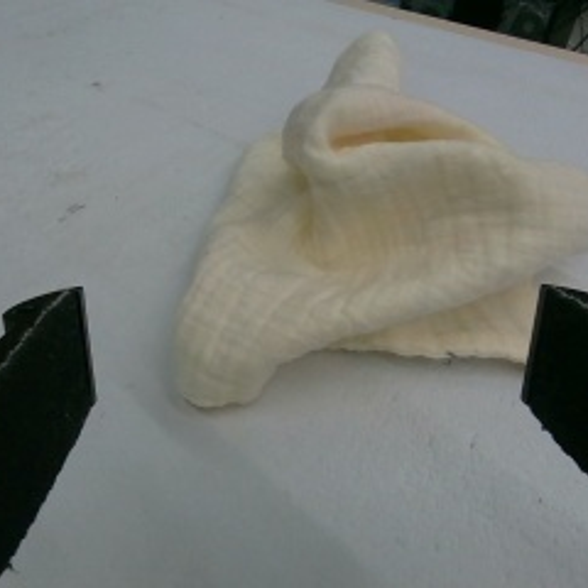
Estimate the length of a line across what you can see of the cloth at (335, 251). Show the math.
Physical span ≈ 13.1 cm
Edge pixels: (232, 181), (489, 357)
Span in the image = √((489 - 232)² + (357 - 181)²) = 311 px
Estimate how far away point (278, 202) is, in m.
0.23
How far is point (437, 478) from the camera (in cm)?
16.3
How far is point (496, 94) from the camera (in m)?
0.35
